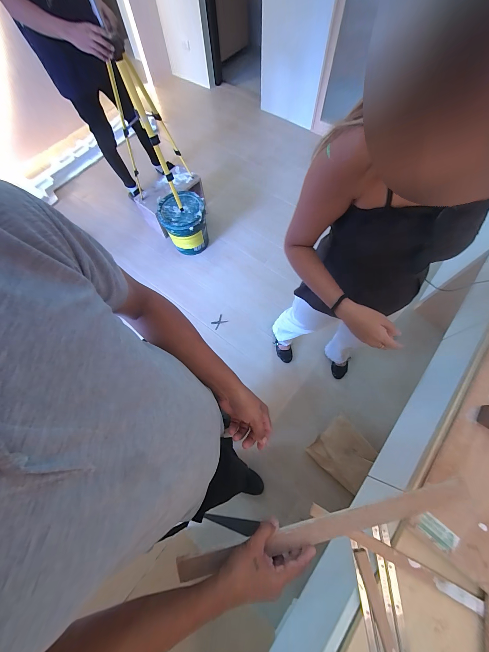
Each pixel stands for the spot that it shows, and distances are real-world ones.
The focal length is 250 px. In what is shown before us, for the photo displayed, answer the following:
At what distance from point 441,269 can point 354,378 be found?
737 millimetres

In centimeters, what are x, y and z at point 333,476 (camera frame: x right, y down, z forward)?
(43.5, 73.6, 120.5)

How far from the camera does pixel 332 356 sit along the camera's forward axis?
145.6cm

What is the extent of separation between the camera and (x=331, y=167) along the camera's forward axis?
1.356ft

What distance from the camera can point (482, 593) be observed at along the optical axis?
0.473m

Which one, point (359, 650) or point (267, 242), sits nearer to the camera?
point (359, 650)

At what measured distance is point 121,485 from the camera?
0.229 metres

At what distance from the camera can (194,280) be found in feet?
6.261

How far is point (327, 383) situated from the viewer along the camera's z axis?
1418 millimetres

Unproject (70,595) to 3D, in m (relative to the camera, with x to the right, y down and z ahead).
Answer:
(-0.133, 0.206, 0.188)

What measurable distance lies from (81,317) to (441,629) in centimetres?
81.9

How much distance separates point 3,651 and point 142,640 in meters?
0.247

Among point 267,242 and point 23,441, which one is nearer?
point 23,441

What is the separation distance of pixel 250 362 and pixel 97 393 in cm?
132.5

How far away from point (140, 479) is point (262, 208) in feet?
6.575

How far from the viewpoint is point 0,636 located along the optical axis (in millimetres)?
148

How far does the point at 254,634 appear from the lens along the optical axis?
2.705 feet

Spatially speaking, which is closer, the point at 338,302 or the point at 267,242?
the point at 338,302

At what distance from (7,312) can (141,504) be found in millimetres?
217

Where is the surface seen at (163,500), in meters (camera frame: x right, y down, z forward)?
(-0.093, 0.200, 0.283)

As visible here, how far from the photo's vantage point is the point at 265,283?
1.712m

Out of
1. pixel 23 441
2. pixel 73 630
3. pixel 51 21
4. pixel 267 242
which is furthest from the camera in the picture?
pixel 267 242

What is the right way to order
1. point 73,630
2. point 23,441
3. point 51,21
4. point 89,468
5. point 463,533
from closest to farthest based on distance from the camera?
point 23,441
point 89,468
point 73,630
point 463,533
point 51,21
